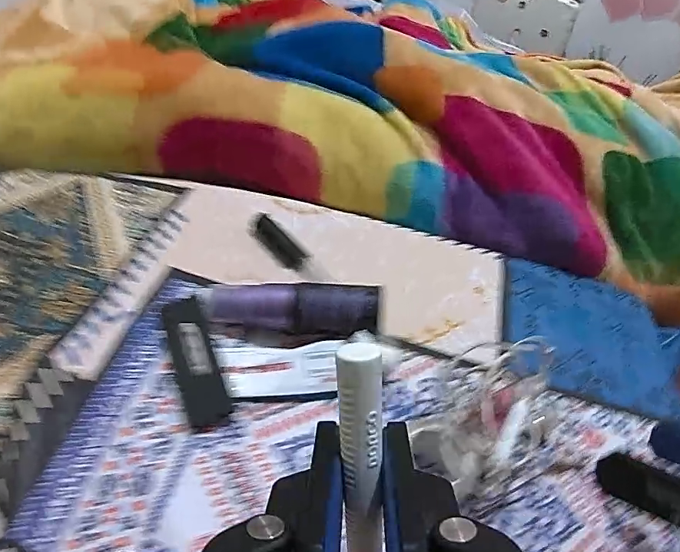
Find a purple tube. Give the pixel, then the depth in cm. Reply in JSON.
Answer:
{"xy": [295, 302], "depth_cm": 22.3}

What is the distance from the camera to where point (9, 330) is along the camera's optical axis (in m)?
0.21

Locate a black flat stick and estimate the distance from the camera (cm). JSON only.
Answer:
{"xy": [197, 371], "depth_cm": 20.8}

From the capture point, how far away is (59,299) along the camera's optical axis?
9.24 inches

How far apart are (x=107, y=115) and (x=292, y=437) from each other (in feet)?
1.02

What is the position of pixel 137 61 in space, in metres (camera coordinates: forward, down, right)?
(0.383, -0.205, -0.192)

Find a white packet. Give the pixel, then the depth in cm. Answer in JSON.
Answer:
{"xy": [280, 371], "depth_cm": 21.5}

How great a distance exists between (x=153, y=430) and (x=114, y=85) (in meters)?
0.31

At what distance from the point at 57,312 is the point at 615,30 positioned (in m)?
2.26

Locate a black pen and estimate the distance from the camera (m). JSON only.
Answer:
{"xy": [280, 234], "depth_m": 0.285}

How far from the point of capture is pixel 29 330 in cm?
21.6

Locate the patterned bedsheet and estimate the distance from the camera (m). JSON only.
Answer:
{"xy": [117, 484], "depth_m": 0.168}

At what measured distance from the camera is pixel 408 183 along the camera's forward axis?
0.37 meters

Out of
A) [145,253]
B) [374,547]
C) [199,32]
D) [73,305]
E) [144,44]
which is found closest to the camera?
[374,547]

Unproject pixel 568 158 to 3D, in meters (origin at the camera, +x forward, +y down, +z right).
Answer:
(0.378, -0.109, 0.202)

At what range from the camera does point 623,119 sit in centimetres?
41.2

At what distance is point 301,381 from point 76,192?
0.767ft

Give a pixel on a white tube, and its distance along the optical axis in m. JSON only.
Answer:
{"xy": [362, 414], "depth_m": 0.089}

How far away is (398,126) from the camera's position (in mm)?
384

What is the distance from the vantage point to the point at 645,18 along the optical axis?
1.56 metres

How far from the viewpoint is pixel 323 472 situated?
9.1 cm

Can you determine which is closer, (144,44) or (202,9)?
(144,44)

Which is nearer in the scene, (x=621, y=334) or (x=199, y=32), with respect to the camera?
(x=621, y=334)
